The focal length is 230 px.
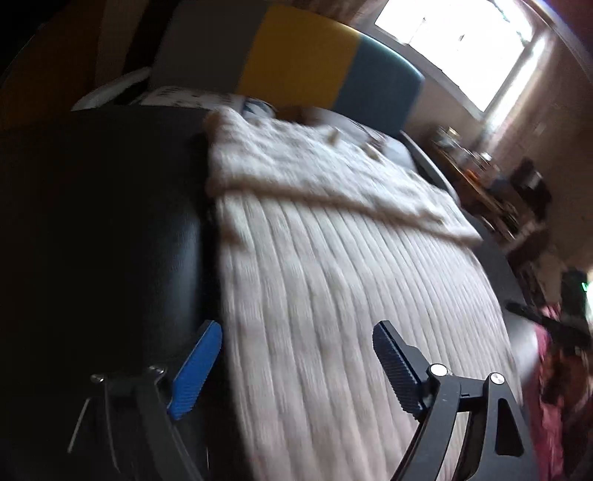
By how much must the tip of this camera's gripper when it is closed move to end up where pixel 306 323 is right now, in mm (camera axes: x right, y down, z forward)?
(7, 6, 12)

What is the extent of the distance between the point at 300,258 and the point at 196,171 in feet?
0.485

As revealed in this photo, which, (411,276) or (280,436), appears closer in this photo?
(280,436)

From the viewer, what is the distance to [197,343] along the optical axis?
0.084 m

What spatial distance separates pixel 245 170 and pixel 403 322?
0.190m

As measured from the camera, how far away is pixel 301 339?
135 mm

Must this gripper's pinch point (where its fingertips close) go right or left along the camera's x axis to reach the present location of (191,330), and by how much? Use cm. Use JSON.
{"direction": "left", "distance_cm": 6.5}

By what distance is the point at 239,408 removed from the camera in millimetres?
101

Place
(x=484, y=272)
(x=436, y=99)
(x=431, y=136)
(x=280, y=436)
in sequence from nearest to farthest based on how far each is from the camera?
(x=280, y=436)
(x=484, y=272)
(x=436, y=99)
(x=431, y=136)

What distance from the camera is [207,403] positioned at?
0.342 feet

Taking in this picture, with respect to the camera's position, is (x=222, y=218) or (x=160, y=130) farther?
(x=160, y=130)

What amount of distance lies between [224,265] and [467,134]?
1846 mm

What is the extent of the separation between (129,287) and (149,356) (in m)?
0.050

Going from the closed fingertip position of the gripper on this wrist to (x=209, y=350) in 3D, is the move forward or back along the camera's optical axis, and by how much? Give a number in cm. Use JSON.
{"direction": "back", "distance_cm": 3.8}

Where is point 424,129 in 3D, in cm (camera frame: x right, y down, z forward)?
(82.9, -84.1, 110.7)

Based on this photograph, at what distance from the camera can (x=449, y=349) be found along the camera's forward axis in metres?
0.177

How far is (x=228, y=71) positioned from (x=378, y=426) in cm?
98.4

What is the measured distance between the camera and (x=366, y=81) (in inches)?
26.84

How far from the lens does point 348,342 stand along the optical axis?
14.5 cm

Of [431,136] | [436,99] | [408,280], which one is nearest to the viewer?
[408,280]

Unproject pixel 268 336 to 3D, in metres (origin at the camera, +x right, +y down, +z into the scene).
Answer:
(-0.017, 0.045, 0.130)

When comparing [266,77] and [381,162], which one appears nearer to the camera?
[381,162]

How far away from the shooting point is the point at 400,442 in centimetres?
10.8

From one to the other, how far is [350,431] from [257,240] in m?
0.146

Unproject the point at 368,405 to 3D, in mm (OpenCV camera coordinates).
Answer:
(47, 95, 122)

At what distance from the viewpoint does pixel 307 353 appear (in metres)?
0.131

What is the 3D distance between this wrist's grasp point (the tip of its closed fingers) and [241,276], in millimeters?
45
